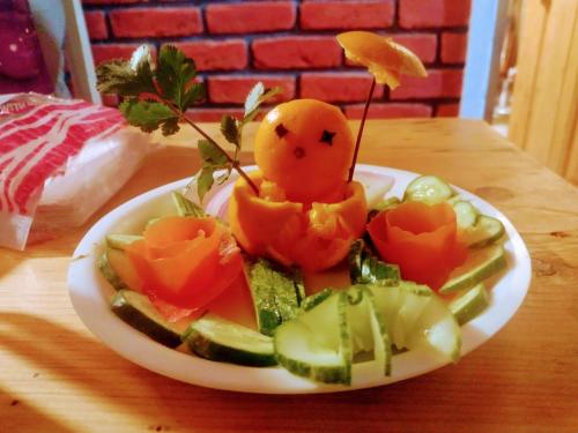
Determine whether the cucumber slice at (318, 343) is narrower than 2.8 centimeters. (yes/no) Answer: no
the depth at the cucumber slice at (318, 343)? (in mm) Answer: 438 millimeters.
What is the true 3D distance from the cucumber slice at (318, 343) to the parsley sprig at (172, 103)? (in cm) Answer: roughly 18.3 centimeters
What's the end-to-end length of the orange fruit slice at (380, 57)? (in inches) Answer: It measures roughly 2.3 inches.
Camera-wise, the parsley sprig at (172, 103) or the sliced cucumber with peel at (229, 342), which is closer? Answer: The nearer one is the sliced cucumber with peel.
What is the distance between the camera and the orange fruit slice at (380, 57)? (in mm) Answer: I'd say 505 millimeters.
